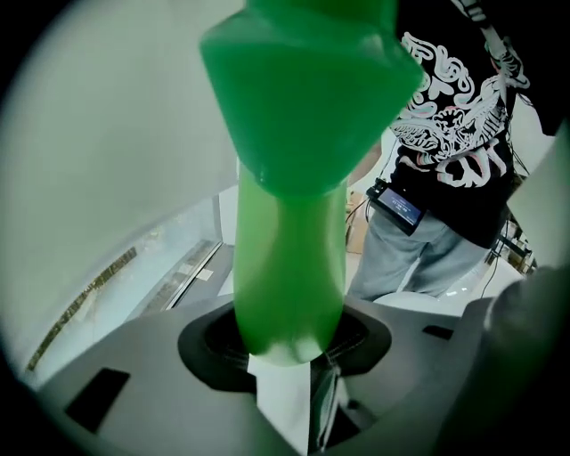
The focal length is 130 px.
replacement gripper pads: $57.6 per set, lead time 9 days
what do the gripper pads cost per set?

$57.6 per set

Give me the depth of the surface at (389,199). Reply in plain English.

Measured from the camera, the surface at (389,199) is 31 centimeters away.

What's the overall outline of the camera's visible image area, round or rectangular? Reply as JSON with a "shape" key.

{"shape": "round"}

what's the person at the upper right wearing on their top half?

It's a black top with a white swirly graphic print.

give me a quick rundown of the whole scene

A green object fills the middle of a wide-angle view, darker at the top and lighter below, in front of a grey and black mount. Behind it on the right, someone in a black printed top and light grey-blue trousers stands with a small screen device at their waist. The left side is mostly a pale, plain surface.

